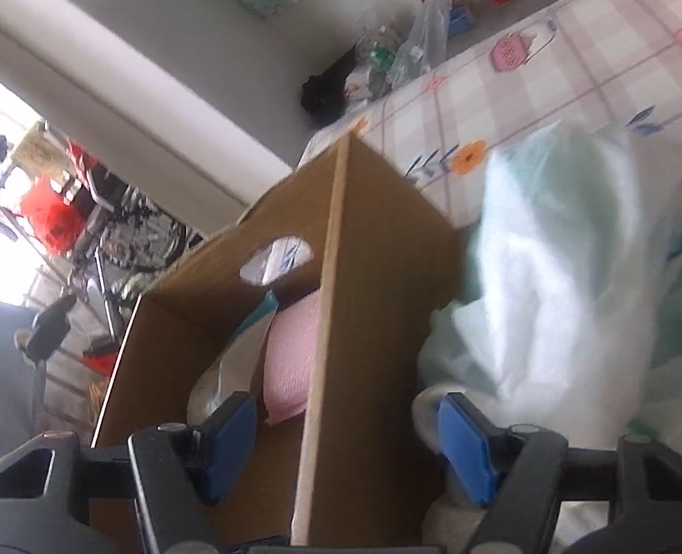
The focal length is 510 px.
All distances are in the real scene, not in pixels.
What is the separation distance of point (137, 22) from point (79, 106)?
1.280 ft

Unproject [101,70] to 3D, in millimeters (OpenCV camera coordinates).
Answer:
(-863, -747, 1632)

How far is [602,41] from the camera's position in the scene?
39.0 cm

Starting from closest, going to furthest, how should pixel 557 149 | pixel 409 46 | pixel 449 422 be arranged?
pixel 449 422, pixel 557 149, pixel 409 46

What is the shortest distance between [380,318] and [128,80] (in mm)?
1754

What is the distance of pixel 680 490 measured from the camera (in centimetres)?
6.7

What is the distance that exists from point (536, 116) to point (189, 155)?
173.3 centimetres

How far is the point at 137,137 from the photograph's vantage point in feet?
6.057

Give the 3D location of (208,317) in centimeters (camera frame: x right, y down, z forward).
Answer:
(-13.2, 4.0, 50.9)

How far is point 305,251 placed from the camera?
0.422m

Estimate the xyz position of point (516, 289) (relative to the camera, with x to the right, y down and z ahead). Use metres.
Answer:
(0.069, 0.005, 0.197)

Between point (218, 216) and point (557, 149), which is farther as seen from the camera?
point (218, 216)

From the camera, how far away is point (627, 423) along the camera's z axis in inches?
5.67

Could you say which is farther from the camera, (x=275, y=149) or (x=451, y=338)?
(x=275, y=149)

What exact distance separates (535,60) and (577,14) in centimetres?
7.1

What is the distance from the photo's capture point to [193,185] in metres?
1.979

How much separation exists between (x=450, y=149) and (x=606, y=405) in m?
0.370

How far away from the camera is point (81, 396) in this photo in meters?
2.454

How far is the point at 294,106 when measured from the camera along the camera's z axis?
2029 millimetres

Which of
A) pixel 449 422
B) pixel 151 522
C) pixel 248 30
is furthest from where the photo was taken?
pixel 248 30

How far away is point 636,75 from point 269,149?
1618mm

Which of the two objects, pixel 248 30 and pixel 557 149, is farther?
pixel 248 30

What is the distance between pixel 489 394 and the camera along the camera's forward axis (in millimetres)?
201
